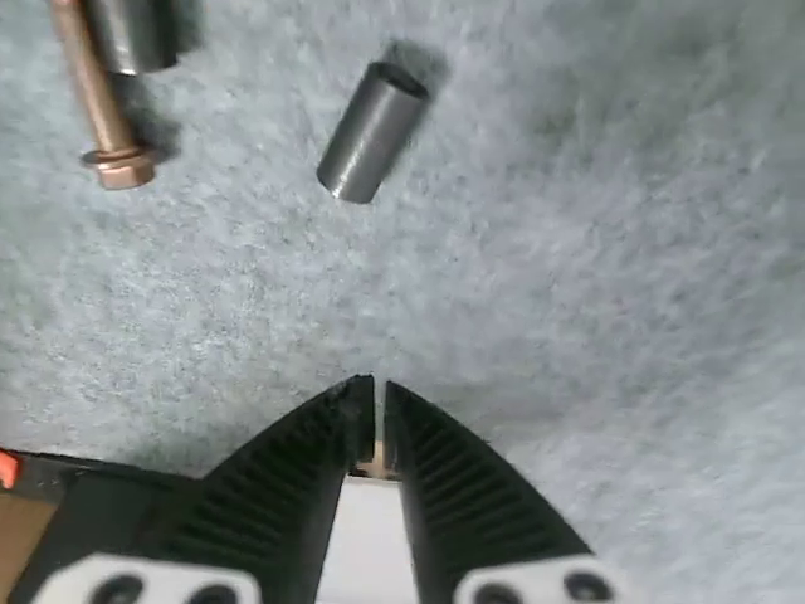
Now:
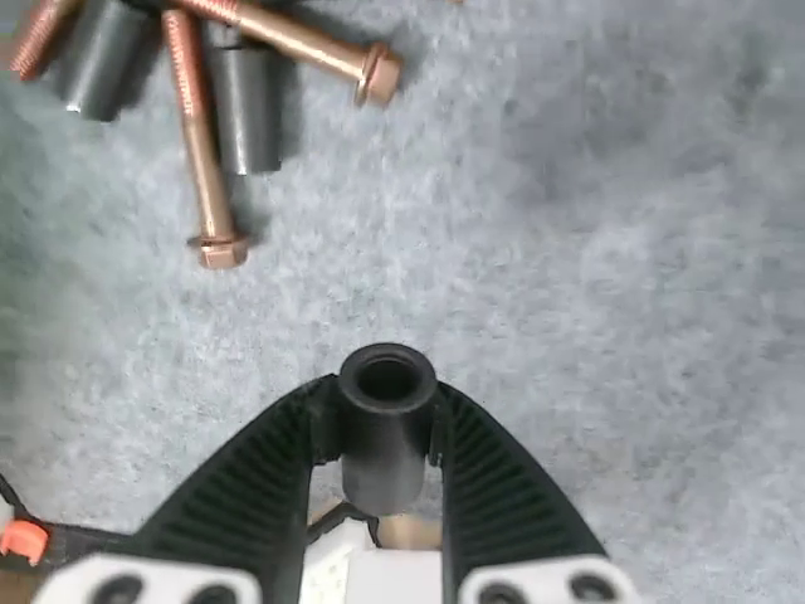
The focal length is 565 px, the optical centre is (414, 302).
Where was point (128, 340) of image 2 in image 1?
[48, 267]
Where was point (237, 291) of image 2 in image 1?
[155, 212]
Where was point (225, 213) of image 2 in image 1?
[122, 122]
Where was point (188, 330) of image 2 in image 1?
[110, 256]
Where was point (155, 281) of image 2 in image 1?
[63, 203]
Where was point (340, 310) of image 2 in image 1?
[275, 232]
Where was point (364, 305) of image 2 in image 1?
[301, 226]
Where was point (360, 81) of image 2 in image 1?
out of view
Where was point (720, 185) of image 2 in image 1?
[720, 71]
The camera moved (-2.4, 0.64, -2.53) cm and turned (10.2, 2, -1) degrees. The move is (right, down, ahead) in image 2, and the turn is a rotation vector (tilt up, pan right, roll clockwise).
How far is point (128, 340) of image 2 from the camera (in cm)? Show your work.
In image 1: (48, 267)
Lens distortion: small
Without the rotation = (48, 267) rotated by (-10.2, -2, 1) degrees = (18, 362)
Shift in x = 18 - 128 = -110 px
Pixels from centre = 18 - 414 = -396 px
Depth = (focal length * move right - pixels from centre * move ahead) / shift = (565 * (-2.4) - (-396) * (-2.53)) / (-110) = (-1356 - 1001.88) / (-110) = -2357.88 / (-110) = 21.4 cm
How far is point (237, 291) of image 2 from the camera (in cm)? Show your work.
In image 1: (155, 212)
Lens distortion: small
Without the rotation = (155, 212) rotated by (-10.2, -2, 1) degrees = (135, 308)
Shift in x = 135 - 237 = -102 px
Pixels from centre = 135 - 414 = -279 px
Depth = (focal length * move right - pixels from centre * move ahead) / shift = (565 * (-2.4) - (-279) * (-2.53)) / (-102) = (-1356 - 705.87) / (-102) = -2061.87 / (-102) = 20.2 cm
